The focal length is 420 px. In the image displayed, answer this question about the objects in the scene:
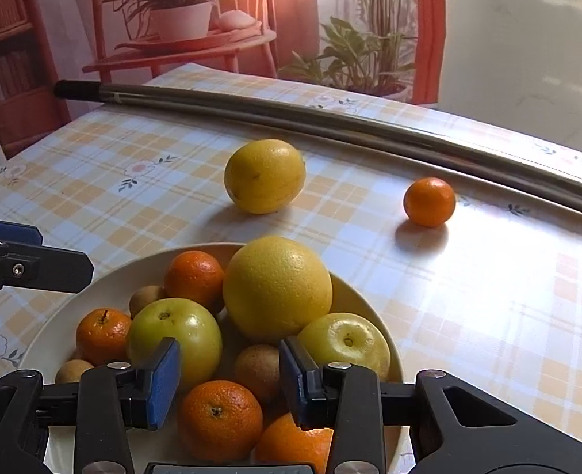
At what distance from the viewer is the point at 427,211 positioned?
29.8cm

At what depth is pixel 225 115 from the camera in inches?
18.10

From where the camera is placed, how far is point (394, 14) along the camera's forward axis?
39.46 inches

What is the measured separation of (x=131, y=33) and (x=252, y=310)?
893 mm

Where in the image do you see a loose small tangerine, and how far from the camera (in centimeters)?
[429,201], 29.5 centimeters

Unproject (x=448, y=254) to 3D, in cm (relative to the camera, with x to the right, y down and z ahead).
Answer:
(11.2, 1.2, 29.0)

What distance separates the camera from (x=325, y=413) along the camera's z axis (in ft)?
0.324

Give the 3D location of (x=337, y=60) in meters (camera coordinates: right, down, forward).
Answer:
(0.131, -0.454, 1.050)

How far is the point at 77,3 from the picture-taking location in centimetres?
77.3

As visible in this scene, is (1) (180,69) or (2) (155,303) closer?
(2) (155,303)

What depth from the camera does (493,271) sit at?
0.274 metres

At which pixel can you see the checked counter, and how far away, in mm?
[539,304], 248 mm

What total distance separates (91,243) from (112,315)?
0.119 metres

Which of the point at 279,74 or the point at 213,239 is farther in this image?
the point at 279,74

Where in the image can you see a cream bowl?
(354, 302)

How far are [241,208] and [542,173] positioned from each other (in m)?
0.257

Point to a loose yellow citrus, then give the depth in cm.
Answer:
(264, 175), 29.6 cm

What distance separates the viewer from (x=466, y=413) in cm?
7.9

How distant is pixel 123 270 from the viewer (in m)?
0.248

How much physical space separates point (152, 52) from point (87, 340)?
0.878m

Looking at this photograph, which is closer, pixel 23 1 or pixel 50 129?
pixel 23 1

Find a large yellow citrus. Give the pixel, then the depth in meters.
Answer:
(277, 288), 0.205 meters
